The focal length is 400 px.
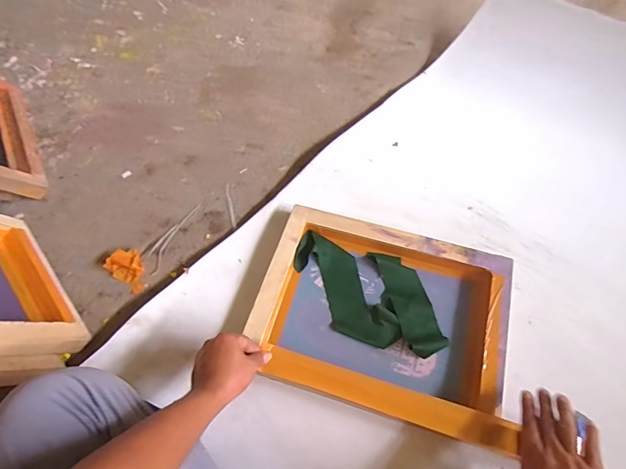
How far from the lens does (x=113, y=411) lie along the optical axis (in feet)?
1.522

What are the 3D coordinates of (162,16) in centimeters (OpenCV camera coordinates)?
(-42.9, -62.1, 113.2)

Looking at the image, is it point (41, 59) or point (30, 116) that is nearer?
point (30, 116)

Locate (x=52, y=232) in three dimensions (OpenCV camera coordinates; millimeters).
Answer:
(-518, -3, 791)

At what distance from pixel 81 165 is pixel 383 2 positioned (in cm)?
94.4

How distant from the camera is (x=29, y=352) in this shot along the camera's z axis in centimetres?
59.5

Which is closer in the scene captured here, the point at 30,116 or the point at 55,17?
the point at 30,116

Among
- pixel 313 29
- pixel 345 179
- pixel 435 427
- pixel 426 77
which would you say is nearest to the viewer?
pixel 435 427

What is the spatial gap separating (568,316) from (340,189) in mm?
472

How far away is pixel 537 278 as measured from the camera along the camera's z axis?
27.93 inches

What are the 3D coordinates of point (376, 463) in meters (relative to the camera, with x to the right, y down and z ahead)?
(0.095, 0.342, 0.593)

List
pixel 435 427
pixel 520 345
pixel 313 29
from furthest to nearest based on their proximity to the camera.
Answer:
pixel 313 29, pixel 520 345, pixel 435 427

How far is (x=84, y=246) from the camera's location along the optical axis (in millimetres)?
779

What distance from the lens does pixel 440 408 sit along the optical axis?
603 millimetres

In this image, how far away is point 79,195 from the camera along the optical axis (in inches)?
33.17

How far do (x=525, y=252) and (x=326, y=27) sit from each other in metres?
0.799

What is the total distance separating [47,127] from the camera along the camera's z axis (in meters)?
0.923

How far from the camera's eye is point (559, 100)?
3.106 feet

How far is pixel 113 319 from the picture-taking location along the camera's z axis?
2.350 ft

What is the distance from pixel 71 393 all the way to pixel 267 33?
98.4 centimetres

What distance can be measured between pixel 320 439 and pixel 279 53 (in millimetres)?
914

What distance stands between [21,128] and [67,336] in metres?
0.523

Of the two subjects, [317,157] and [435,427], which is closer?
[435,427]
